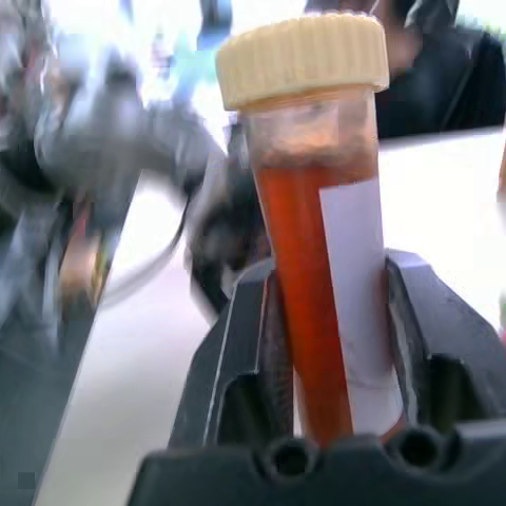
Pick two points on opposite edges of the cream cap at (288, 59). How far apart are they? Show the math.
Real span ~ 3.0 cm
Opposite edges: (217, 69), (385, 47)
Span in pixels = sqrt((385 - 217)**2 + (69 - 47)**2) = 169 px
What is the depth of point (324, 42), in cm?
6.5
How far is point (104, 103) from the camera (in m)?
0.267
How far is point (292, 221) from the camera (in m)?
0.077
